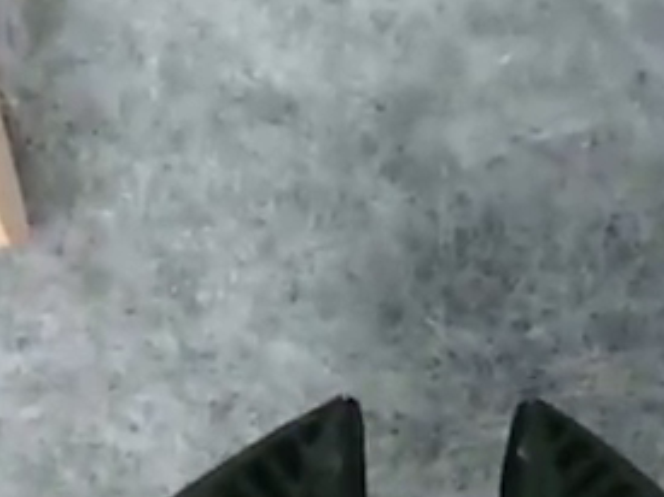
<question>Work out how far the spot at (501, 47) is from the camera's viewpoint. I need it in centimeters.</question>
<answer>Roughly 13.5 centimeters from the viewpoint.</answer>
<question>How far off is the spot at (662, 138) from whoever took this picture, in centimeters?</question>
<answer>Roughly 13.5 centimeters.</answer>
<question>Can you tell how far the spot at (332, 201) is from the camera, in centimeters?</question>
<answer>Roughly 13.8 centimeters.</answer>
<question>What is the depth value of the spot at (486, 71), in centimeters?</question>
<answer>Depth: 13.6 centimeters.</answer>
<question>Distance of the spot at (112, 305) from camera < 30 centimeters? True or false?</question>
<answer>True.</answer>
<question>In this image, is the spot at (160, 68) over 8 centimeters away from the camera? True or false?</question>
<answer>True.</answer>
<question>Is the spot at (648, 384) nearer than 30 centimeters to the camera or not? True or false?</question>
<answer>True.</answer>
